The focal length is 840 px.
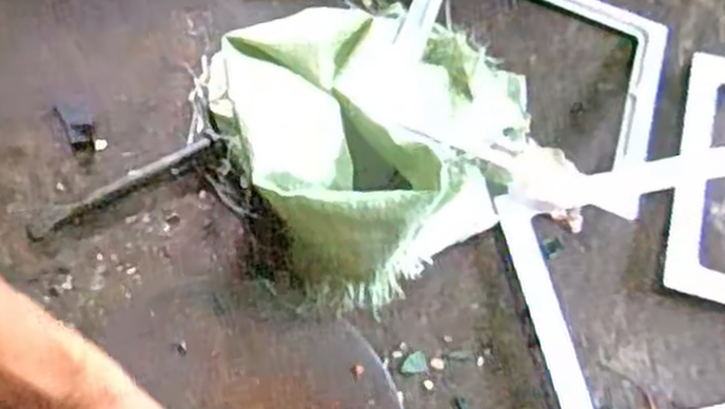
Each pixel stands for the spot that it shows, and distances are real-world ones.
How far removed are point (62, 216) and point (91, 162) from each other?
57mm

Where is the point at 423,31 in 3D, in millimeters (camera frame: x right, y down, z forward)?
(47, -144, 723)

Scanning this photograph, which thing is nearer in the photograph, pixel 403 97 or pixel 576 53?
pixel 403 97

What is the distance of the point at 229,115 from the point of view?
0.694 meters

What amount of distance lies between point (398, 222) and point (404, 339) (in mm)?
127

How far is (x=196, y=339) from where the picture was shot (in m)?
0.611

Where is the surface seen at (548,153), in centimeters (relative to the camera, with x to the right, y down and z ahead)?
(15.0, -4.2, 73.5)

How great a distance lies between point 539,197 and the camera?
2.344ft

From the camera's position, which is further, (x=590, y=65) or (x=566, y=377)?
(x=590, y=65)

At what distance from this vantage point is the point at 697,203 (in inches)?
28.94

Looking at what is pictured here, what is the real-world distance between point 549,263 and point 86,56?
427mm

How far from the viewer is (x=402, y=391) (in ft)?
2.166

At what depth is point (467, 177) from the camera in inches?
26.71

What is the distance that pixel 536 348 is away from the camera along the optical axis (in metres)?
0.692

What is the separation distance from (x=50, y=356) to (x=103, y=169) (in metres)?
0.334

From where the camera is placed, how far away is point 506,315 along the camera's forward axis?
69.4 cm

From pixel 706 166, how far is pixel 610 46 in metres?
0.130

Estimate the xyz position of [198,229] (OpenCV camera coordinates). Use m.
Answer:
(-0.135, 0.020, 0.672)

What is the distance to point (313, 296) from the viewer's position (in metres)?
0.633

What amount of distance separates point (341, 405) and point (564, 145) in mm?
294
